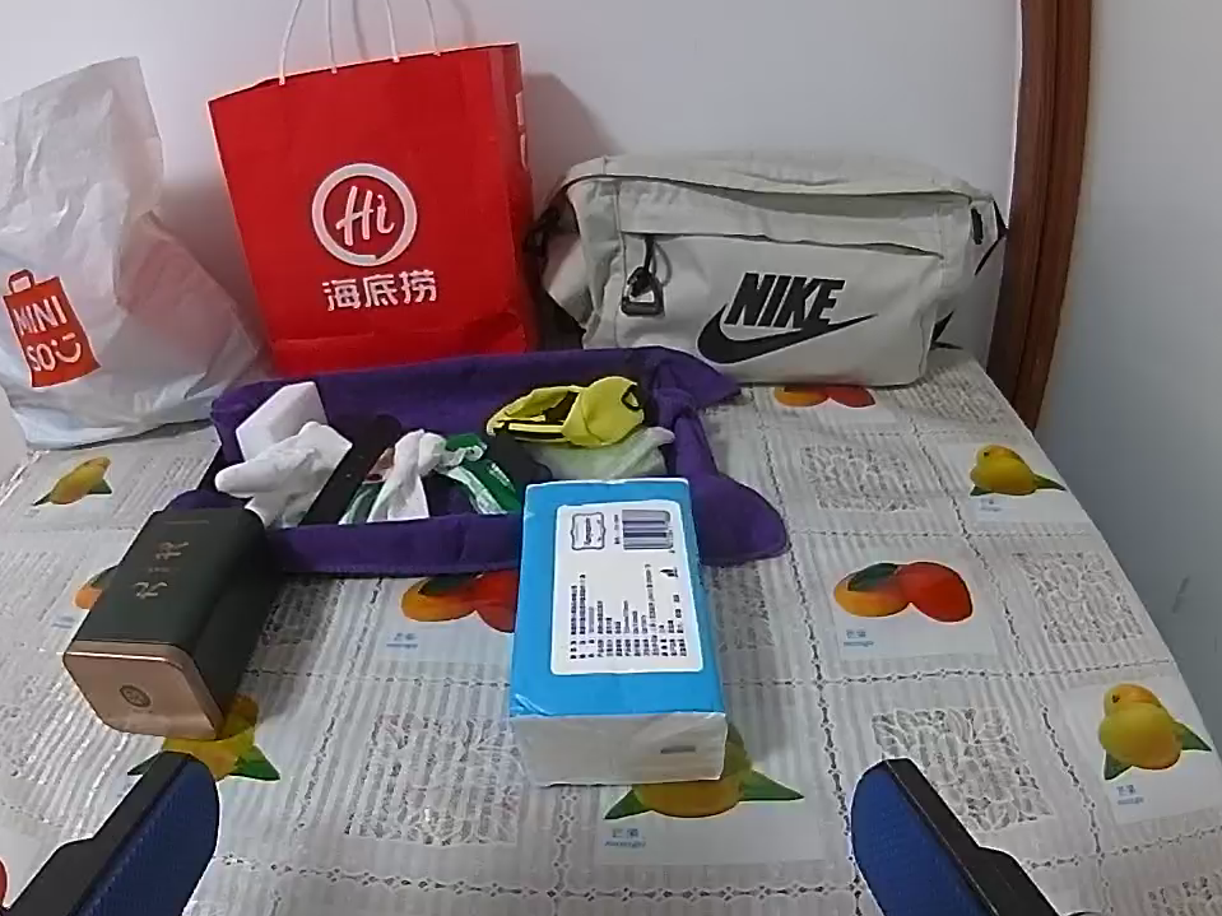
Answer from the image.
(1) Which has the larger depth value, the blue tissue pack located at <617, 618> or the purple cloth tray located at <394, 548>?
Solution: The purple cloth tray.
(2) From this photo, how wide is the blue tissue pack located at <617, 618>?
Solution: 8.8 cm.
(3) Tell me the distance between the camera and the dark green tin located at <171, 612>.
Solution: 36.7 cm.
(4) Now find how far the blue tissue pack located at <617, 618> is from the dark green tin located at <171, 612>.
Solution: 22.2 cm.
